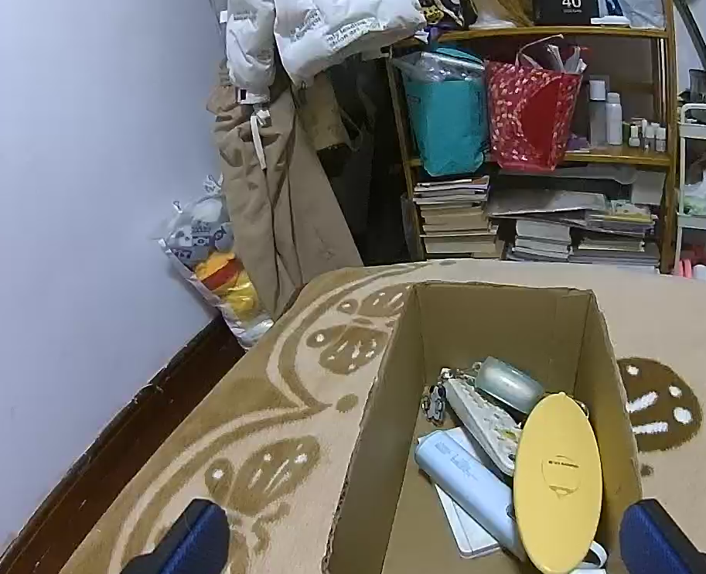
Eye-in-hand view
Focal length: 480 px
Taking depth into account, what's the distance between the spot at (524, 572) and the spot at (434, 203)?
It's about 1.04 metres.
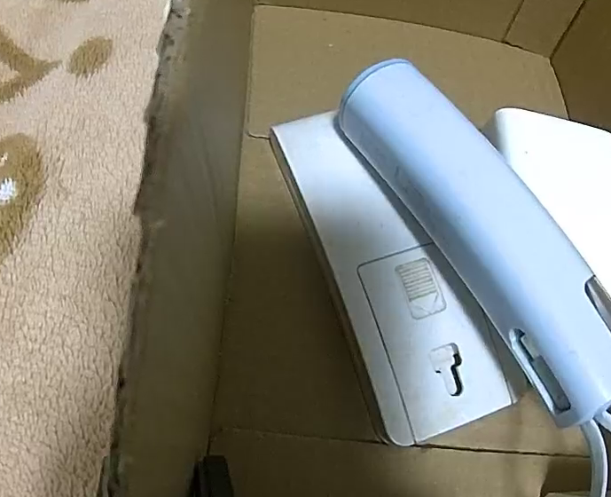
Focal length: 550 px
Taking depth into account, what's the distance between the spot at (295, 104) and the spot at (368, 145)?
It's about 0.05 metres.
